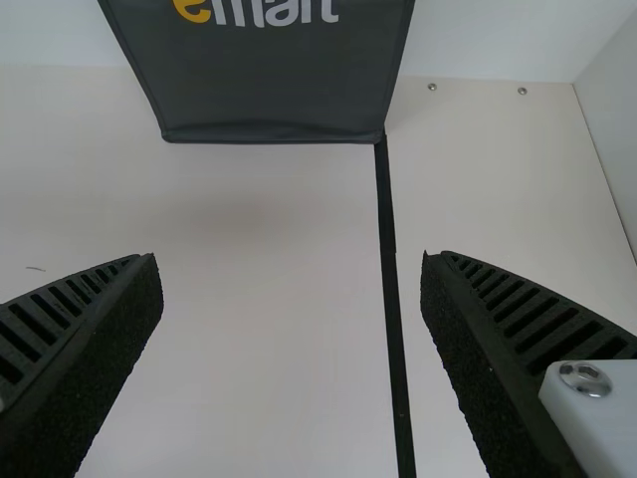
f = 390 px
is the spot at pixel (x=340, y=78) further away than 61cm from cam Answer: No.
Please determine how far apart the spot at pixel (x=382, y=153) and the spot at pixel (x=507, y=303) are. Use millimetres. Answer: Somewhere around 467mm.
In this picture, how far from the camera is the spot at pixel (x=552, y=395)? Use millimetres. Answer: The camera is 62mm from the spot at pixel (x=552, y=395).
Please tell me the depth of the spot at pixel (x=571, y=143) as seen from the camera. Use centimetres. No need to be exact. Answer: About 56cm.
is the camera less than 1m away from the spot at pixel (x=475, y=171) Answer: Yes.
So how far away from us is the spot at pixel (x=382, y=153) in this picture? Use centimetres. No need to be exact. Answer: Close to 53cm.
